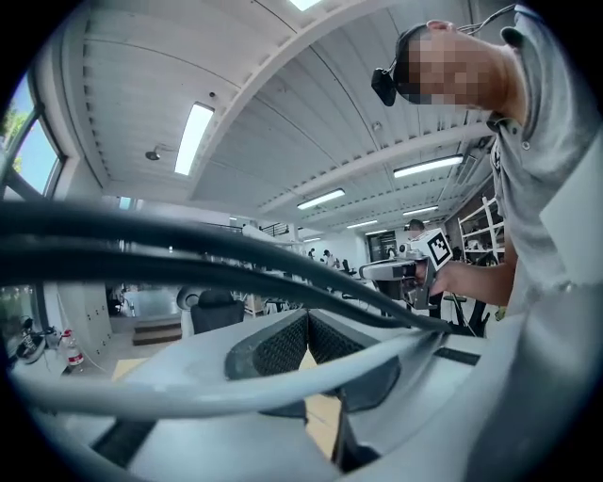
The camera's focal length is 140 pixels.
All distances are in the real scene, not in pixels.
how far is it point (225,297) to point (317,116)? 2.19 meters
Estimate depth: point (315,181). 2.74 meters
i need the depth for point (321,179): 2.64 meters
